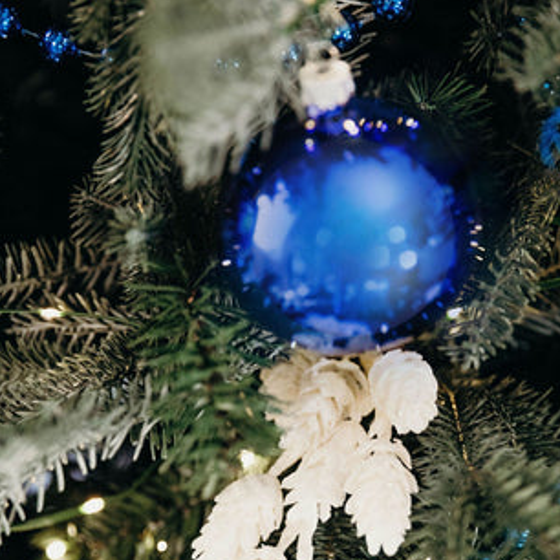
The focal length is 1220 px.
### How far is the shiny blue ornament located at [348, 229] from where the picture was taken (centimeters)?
36.2 cm or so.

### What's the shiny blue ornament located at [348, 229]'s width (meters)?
Just about 0.076 m.

